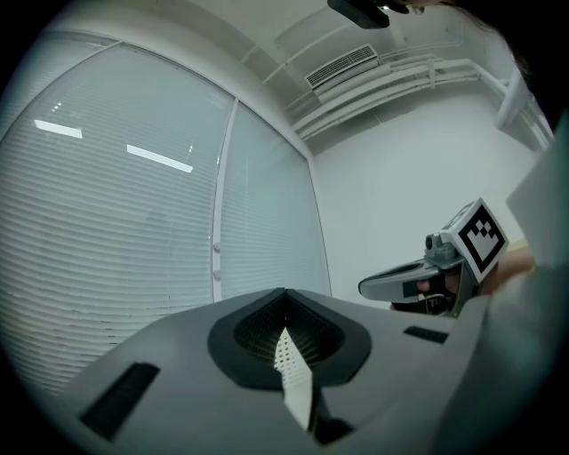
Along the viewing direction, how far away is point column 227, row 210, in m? 0.592 meters
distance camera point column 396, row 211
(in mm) 1049 millimeters
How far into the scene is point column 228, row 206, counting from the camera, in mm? 599 millimeters
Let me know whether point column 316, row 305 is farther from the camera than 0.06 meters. Yep
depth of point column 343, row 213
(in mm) 1340 millimeters
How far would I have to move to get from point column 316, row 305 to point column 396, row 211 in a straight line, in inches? 56.5 inches
